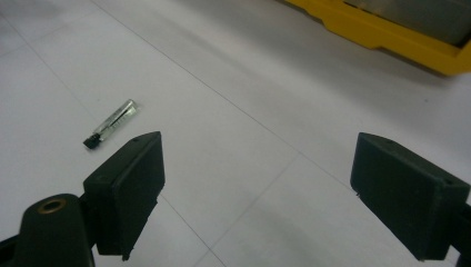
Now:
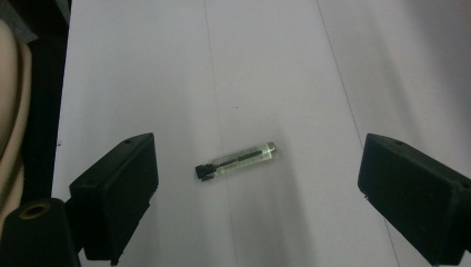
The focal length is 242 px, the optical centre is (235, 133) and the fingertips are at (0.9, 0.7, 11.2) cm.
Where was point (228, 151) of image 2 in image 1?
[101, 119]
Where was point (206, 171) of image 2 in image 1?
[92, 141]
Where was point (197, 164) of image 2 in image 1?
[83, 139]
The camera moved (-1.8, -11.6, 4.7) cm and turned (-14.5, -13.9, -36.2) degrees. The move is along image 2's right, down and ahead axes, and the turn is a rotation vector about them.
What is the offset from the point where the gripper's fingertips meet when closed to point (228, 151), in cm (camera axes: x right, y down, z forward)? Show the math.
Same point in image 1: (101, 119)
Lens distortion: small
With the camera's turn undone = (101, 119) rotated by (14.5, 13.9, 36.2) degrees = (210, 3)
Disparity in y = 3 - 151 = -148 px
Pixels from centre = 3 - 133 = -130 px
Depth = (focal length * move down - pixels from centre * move ahead) / disparity = (242 * (-11.6) - (-130) * 4.7) / (-148) = (-2807.2 - (-611)) / (-148) = -2196.2 / (-148) = 14.8 cm
Right of the camera = (x - centre x) * depth / focal length = (228 - 235) * 14.8 / 242 = -0.4 cm
Down from the camera = (y - centre y) * depth / focal length = (151 - 133) * 14.8 / 242 = 1.1 cm
From the fingertips = (right, down, depth) - fingertips = (-0.4, 1.1, 14.8) - (0.9, 0.7, 11.2) = (-1.3, 0.4, 3.6) cm
Between the fingers? no
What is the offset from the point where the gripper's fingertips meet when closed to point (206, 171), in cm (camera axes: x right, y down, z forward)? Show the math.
Same point in image 1: (92, 141)
Lens distortion: small
With the camera's turn undone = (92, 141) rotated by (14.5, 13.9, 36.2) degrees = (193, 18)
Disparity in y = 18 - 171 = -153 px
Pixels from centre = 18 - 133 = -115 px
Depth = (focal length * move down - pixels from centre * move ahead) / disparity = (242 * (-11.6) - (-115) * 4.7) / (-153) = (-2807.2 - (-540.5)) / (-153) = -2266.7 / (-153) = 14.8 cm
Right of the camera = (x - centre x) * depth / focal length = (206 - 235) * 14.8 / 242 = -1.8 cm
Down from the camera = (y - centre y) * depth / focal length = (171 - 133) * 14.8 / 242 = 2.3 cm
From the fingertips = (right, down, depth) - fingertips = (-1.8, 2.3, 14.8) - (0.9, 0.7, 11.2) = (-2.7, 1.6, 3.6) cm
Between the fingers? no
